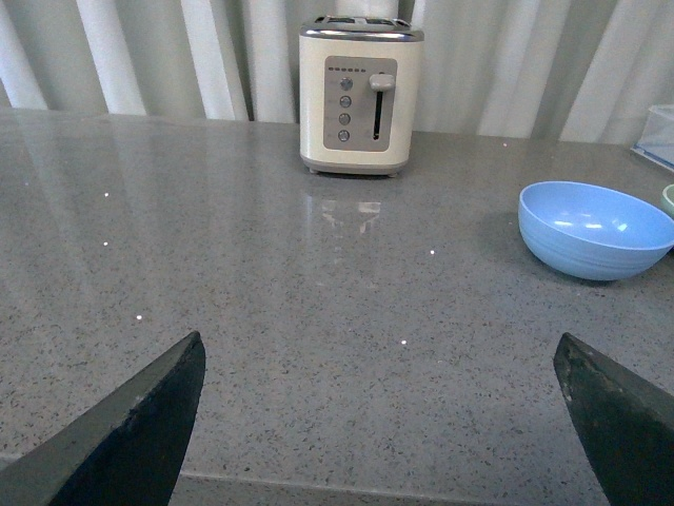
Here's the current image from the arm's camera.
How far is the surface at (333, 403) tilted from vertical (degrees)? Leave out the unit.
90
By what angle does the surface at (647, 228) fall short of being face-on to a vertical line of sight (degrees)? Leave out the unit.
67
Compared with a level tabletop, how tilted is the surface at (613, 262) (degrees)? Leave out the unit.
76
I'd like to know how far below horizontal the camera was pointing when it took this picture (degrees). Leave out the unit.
31
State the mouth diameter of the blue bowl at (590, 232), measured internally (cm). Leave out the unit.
12.7
